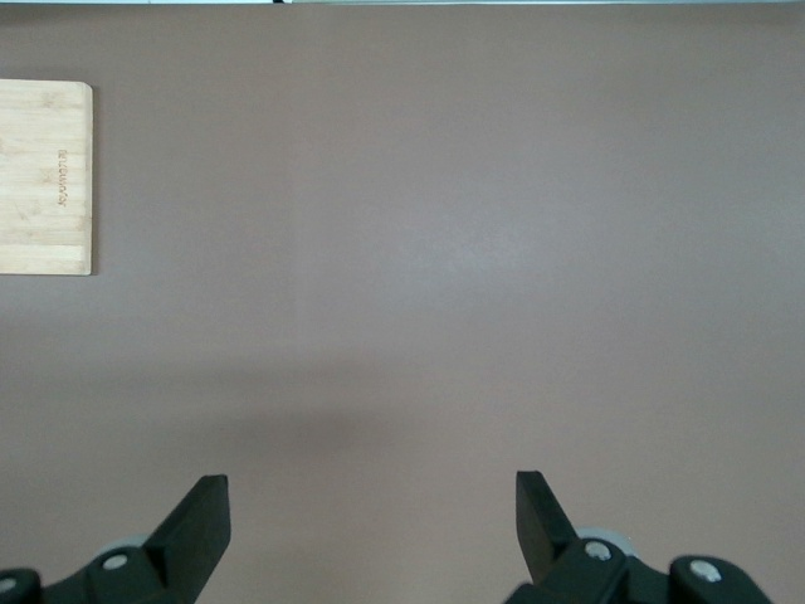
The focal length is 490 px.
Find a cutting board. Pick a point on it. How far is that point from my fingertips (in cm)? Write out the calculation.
Where the fingertips would meet: at (373, 481), depth ≈ 16.4 cm
Cutting board: at (45, 116), depth ≈ 59.5 cm
Ahead = object depth - fingertip depth = 59.5 - 16.4 = 43.1 cm
Right of the fingertips ≈ -43.3 cm
Down from the fingertips ≈ -29.1 cm
Straight-line distance = sqrt(ahead^2 + right^2 + down^2) = sqrt(43.1^2 + (-43.3)^2 + (-29.1)^2) = 67.7 cm
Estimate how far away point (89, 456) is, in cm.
62.4
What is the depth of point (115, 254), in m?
0.617
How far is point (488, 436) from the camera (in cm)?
63.3
